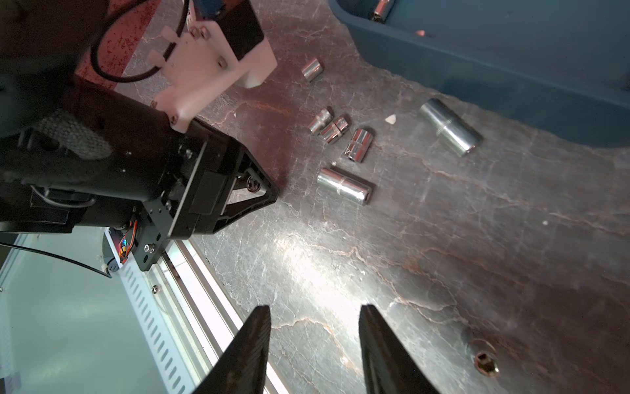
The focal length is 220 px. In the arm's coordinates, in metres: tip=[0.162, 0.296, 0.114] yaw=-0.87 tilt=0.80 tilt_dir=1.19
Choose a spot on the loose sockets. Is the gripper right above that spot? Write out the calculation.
Loose sockets: pixel (344, 186)
Where the gripper would land: (365, 285)
Offset right in the picture ≈ -0.011 m
Offset up in the picture ≈ 0.077 m
Picture right, in the arm's axes = (cos(yaw), sin(yaw)) = (cos(-0.87), sin(-0.87)) = (0.645, -0.764)
Picture up, in the arm's axes = (-sin(yaw), cos(yaw)) = (0.764, 0.645)
Move = offset right * picture right + offset up * picture up = -0.011 * (0.645, -0.764) + 0.077 * (0.764, 0.645) = (0.052, 0.058) m
New position = tip + move = (0.162, 0.296) + (0.052, 0.058) = (0.214, 0.354) m
Length of the move = sqrt(0.052^2 + 0.058^2) = 0.078 m
Lined up (within 0.02 m)? 0.078 >= 0.02, so no
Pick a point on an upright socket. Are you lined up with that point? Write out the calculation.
Upright socket: pixel (484, 361)
Where the gripper would land: (365, 285)
Offset right in the picture ≈ 0.072 m
Offset up in the picture ≈ -0.031 m
Picture right, in the arm's axes = (cos(yaw), sin(yaw)) = (cos(-0.87), sin(-0.87)) = (0.645, -0.764)
Picture up, in the arm's axes = (-sin(yaw), cos(yaw)) = (0.764, 0.645)
Move = offset right * picture right + offset up * picture up = 0.072 * (0.645, -0.764) + (-0.031) * (0.764, 0.645) = (0.023, -0.075) m
New position = tip + move = (0.162, 0.296) + (0.023, -0.075) = (0.185, 0.221) m
Length of the move = sqrt(0.023^2 + (-0.075)^2) = 0.078 m
Lined up (within 0.02 m)? 0.078 >= 0.02, so no
